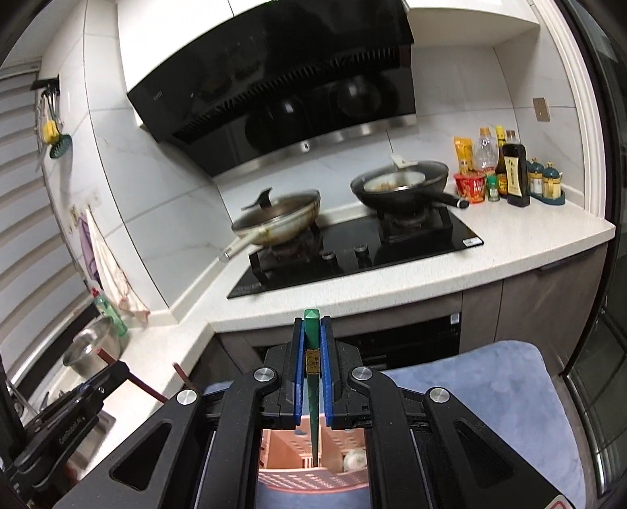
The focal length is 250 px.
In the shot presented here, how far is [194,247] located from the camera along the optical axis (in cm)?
87.2

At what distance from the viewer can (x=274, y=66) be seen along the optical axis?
22.08 inches

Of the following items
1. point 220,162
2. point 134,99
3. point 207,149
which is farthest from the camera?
point 220,162

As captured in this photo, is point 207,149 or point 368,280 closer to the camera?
point 368,280

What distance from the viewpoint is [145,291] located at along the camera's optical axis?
2.187 ft

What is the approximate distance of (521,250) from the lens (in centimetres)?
45.9

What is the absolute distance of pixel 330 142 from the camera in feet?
2.958

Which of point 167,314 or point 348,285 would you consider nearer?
point 348,285

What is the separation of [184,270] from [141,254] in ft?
0.627

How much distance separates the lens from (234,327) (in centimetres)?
64.3

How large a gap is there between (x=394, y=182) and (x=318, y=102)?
391 mm

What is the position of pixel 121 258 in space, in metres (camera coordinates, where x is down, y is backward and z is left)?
(0.007, -0.627, 0.618)

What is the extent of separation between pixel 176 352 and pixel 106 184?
526 mm

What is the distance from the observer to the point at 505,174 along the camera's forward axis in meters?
0.684

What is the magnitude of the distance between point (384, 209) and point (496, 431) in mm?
641

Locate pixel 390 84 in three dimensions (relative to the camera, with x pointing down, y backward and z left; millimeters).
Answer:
(-585, -680, -260)

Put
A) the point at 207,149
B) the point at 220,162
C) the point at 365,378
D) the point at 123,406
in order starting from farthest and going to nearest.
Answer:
the point at 220,162 → the point at 207,149 → the point at 123,406 → the point at 365,378

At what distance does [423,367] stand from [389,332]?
21.7cm

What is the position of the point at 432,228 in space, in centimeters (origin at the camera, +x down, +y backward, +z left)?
(-7.9, -68.3, -35.3)

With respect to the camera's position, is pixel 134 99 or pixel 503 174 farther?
pixel 503 174

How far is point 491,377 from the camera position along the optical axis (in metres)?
0.295

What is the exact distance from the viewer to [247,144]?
887 millimetres

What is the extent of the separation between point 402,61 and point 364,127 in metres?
0.311
